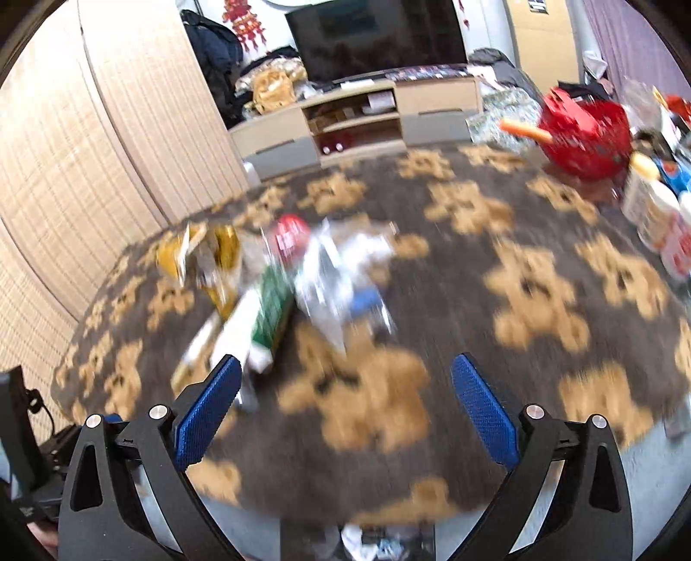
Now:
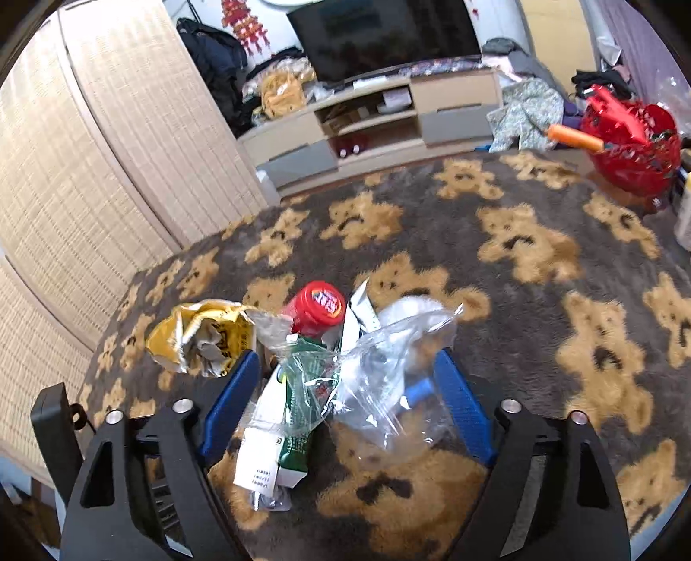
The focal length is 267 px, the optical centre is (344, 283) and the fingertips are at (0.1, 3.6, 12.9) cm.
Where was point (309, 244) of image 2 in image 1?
[289, 211]
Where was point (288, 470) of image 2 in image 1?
[257, 352]
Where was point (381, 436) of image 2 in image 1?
[334, 332]
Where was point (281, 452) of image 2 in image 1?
[253, 333]
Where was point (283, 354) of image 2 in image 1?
[260, 271]
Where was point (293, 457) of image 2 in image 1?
[261, 337]
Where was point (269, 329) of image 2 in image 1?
[251, 251]
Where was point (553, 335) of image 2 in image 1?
[482, 268]
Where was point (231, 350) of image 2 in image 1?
[223, 264]
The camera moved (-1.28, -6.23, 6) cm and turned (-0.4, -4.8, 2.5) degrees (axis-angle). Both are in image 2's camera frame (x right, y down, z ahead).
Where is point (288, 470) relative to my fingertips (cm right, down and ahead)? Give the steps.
Same point in image 1: (257, 352)
Lens distortion: too large to triangulate
Depth ≈ 12.5 cm
Right of the camera ≈ -3.2 cm
Down from the camera ≈ 10.9 cm
Offset = (right, down, depth) − fingertips = (-3.2, 10.9, 12.5) − (0.1, 3.6, 12.9) = (-3.3, 7.3, -0.4) cm
If I closed now, would that point be between the fingertips? no
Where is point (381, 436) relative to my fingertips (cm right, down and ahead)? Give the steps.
Same point in image 1: (334, 332)
Lens distortion: too large to triangulate
Depth ≈ 14.1 cm
Right of the camera ≈ 2.2 cm
Down from the camera ≈ 9.2 cm
Offset = (right, down, depth) − fingertips = (2.2, 9.2, 14.1) − (0.1, 3.6, 12.9) = (2.1, 5.6, 1.2) cm
If I closed now, would that point be between the fingertips? no
